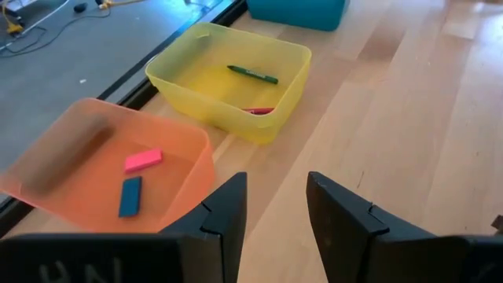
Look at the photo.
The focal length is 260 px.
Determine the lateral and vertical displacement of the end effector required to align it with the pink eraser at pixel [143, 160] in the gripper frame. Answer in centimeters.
To line the gripper up with the pink eraser at pixel [143, 160] in its own frame, it should move 15.1 centimeters left and 7.4 centimeters down.
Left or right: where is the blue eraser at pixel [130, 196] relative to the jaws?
Left!
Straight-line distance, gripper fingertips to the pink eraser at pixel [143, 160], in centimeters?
Roughly 25.9 centimeters.
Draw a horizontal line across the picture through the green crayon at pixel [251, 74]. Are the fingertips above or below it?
In the picture, the fingertips are below the green crayon at pixel [251, 74].
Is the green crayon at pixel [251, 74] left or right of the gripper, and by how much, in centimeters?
Roughly 1.5 centimeters left.
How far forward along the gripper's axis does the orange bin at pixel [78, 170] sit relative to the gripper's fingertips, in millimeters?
Looks like 200 millimeters.
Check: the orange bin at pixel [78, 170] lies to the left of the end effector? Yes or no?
yes
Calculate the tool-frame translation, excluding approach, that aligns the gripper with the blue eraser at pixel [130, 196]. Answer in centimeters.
The gripper should go 15.4 centimeters left and 10.2 centimeters down.
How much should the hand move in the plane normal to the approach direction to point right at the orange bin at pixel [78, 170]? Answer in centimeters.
In the tool frame, pointing the fingers straight at the orange bin at pixel [78, 170] calls for a shift of 23.9 centimeters left and 8.8 centimeters down.
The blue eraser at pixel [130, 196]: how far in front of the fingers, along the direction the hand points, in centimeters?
Around 16.0 centimeters forward.
